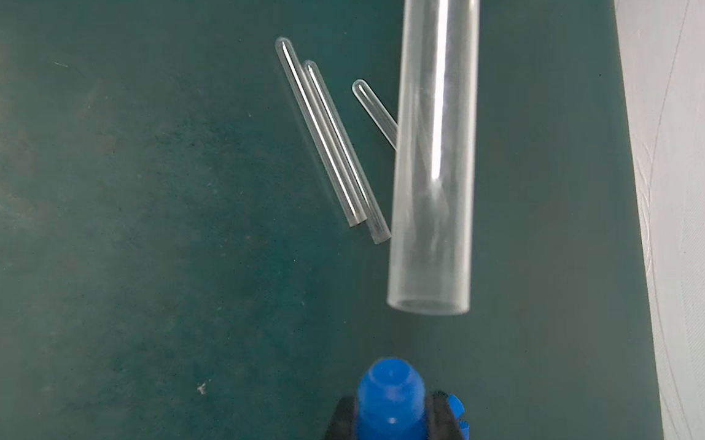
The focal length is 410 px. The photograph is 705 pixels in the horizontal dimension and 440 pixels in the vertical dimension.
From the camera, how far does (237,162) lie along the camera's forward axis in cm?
30.7

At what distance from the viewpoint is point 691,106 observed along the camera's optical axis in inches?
20.87

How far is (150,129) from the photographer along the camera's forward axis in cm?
28.2

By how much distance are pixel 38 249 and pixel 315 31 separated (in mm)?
247

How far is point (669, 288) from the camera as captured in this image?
0.54 m

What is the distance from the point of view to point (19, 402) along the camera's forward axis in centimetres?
23.5

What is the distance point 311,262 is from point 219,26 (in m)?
0.18

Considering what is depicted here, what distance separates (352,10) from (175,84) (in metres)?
0.18

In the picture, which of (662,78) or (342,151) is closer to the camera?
(342,151)

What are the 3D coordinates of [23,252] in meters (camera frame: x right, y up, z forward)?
(-0.178, -0.015, 0.243)

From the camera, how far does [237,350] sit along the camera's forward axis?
0.29 m

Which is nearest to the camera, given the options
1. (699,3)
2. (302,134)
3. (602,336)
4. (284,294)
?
(284,294)

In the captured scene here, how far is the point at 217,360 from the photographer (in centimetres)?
28.3

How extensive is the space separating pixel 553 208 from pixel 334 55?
315 millimetres

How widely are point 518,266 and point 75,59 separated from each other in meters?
0.42

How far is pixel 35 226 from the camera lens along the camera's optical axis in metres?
0.25

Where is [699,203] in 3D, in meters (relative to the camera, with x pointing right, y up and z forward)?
(0.461, 0.020, 0.512)

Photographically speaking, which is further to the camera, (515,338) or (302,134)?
(515,338)

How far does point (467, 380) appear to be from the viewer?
1.257ft

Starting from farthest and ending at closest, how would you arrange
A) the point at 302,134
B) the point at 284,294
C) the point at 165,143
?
the point at 302,134 > the point at 284,294 > the point at 165,143

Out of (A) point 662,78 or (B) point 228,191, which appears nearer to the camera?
(B) point 228,191

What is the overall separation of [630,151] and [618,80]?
0.375 ft

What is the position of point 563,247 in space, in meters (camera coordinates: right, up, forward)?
(0.256, -0.030, 0.483)
